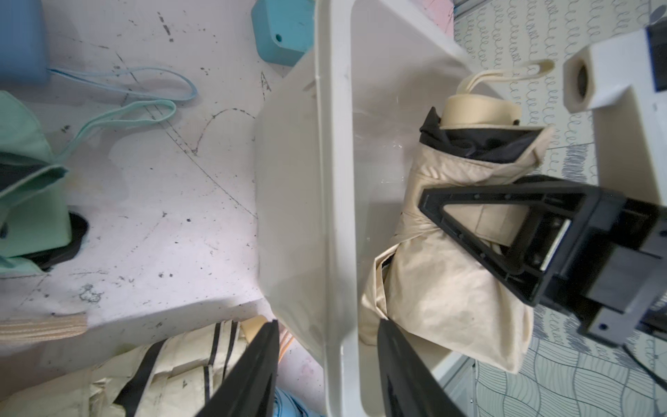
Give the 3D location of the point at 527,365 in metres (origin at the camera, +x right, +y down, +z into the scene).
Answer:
(0.416, 0.317, 0.488)

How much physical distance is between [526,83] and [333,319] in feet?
2.026

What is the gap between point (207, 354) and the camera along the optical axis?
16.6cm

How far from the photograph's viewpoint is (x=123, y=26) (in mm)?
164

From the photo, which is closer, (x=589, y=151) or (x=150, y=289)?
(x=150, y=289)

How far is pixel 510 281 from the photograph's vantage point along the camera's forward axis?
0.136 metres

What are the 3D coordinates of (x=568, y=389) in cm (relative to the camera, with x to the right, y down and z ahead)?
(45.3, 32.9, 44.1)

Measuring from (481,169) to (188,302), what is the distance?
9.20 inches

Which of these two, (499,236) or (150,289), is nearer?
(499,236)

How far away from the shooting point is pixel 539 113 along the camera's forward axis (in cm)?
46.2

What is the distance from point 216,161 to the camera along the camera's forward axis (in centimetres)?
20.3

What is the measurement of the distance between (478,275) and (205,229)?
0.694 ft

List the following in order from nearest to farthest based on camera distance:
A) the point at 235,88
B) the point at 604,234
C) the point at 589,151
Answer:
the point at 604,234 → the point at 235,88 → the point at 589,151

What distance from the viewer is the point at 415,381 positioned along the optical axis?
0.065 m

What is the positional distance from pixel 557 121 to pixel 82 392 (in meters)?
0.691

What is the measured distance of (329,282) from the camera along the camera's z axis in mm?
97

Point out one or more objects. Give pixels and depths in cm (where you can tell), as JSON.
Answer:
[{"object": "mint-green umbrella", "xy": [29, 181]}, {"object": "cream umbrella", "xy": [444, 296], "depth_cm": 16.4}]

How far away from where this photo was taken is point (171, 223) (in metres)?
0.182
